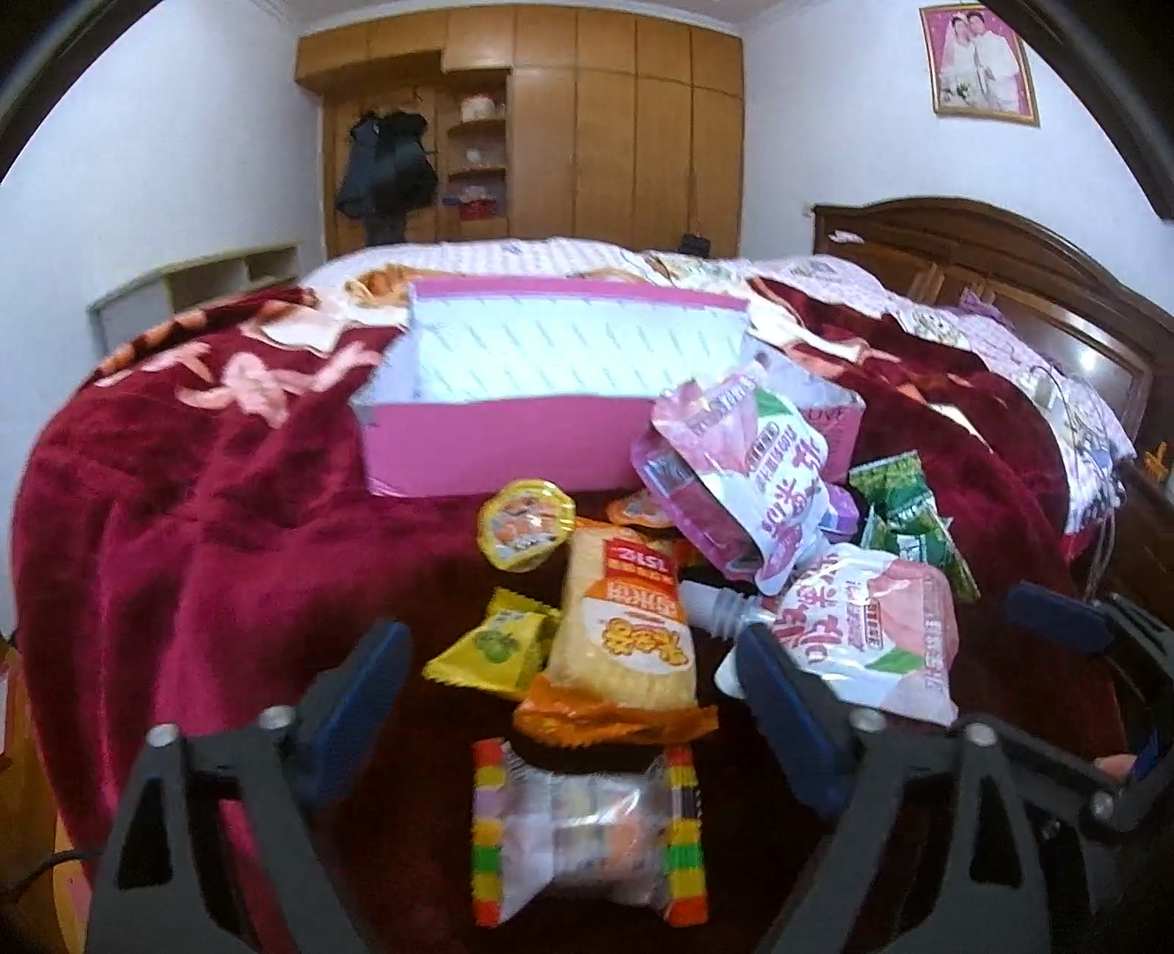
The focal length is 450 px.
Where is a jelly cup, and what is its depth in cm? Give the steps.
Position in the image: (525, 522)
Opposite edges: (486, 558), (560, 489)
Span in the image = √((560 − 486)² + (558 − 489)²) = 101 px
Physical span ≈ 3.9 cm
Distance = focal length × physical span ÷ span in the image = 450 × 3.9 ÷ 101 = 17.4 cm
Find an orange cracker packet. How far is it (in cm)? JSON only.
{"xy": [624, 639], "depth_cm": 11.8}
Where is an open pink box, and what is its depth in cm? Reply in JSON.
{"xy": [500, 441], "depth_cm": 19.4}
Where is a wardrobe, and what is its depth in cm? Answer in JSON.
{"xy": [632, 133], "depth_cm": 216.6}
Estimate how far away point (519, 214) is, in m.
2.422
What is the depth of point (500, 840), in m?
0.082
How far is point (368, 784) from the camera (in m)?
0.100
